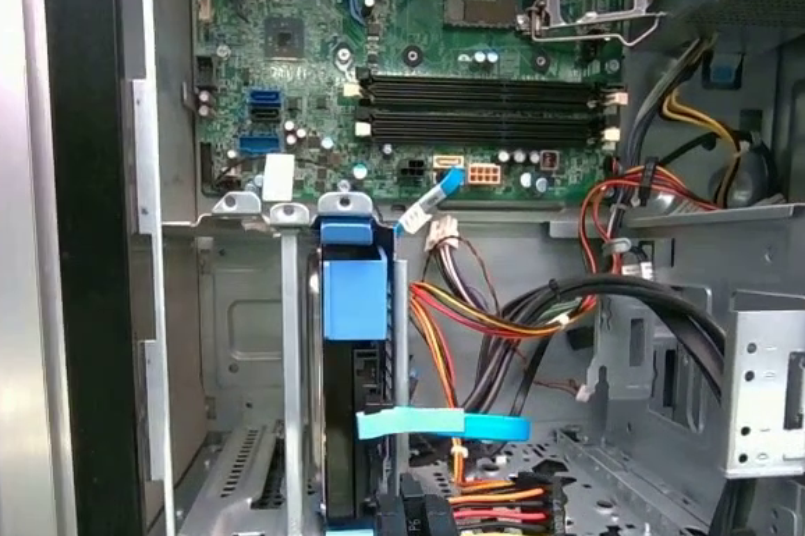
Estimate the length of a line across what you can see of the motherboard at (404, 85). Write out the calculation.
Physical size ≈ 23.8 cm
Edges: (195, 85), (616, 85)
Size in pixels = 616 − 195 = 421 px
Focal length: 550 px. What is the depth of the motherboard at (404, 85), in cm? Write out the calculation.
Distance from the camera = focal length × physical size / size in pixels = 550 × 23.8 / 421 = 31.1 cm
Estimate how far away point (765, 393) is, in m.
0.195
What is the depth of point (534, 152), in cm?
31.7
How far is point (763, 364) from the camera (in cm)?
19.4
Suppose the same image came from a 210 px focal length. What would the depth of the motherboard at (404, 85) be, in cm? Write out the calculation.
Distance from the camera = focal length × physical size / size in pixels = 210 × 23.8 / 421 = 11.9 cm
